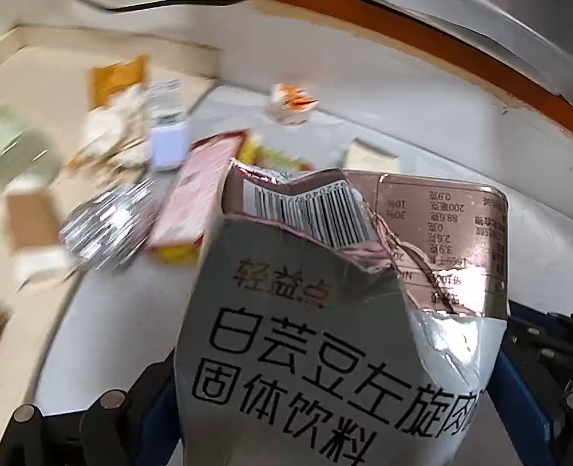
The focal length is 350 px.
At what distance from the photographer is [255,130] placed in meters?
0.37

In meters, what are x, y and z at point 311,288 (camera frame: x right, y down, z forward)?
(0.005, 0.011, 0.071)

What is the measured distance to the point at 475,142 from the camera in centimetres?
37.4

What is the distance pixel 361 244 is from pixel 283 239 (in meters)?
0.02

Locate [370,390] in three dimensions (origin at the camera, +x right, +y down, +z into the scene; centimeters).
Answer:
(1.6, 3.2, 6.6)

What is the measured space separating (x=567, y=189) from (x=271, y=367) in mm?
496

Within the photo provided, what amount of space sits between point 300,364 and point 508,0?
317 mm

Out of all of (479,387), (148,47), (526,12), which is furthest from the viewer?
(148,47)

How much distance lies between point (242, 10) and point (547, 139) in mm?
389

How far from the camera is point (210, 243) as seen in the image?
7.6 cm

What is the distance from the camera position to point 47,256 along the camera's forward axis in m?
0.22

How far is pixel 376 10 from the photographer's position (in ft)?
0.96

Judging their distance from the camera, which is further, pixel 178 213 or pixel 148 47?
pixel 148 47

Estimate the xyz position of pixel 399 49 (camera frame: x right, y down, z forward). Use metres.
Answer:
(0.111, -0.192, 0.319)

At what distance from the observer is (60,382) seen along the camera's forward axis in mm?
198

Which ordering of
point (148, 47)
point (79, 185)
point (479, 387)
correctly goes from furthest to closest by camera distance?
1. point (148, 47)
2. point (79, 185)
3. point (479, 387)

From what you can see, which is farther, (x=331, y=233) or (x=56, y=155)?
(x=56, y=155)

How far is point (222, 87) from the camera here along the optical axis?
1.331 ft

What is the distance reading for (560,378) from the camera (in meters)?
0.10

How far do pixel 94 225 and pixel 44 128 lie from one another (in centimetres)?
19.9

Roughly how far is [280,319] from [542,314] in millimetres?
204

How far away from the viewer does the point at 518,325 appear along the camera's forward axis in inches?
5.84

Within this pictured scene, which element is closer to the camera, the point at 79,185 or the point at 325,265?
the point at 325,265
